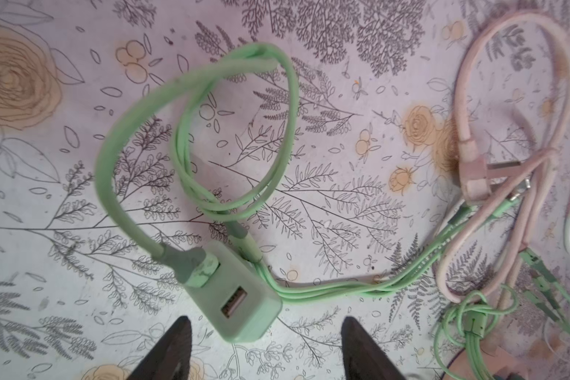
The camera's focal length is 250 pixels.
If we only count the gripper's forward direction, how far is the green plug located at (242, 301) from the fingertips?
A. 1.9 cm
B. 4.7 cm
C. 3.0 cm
A. 1.9 cm
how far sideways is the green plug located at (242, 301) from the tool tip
1.1 cm left
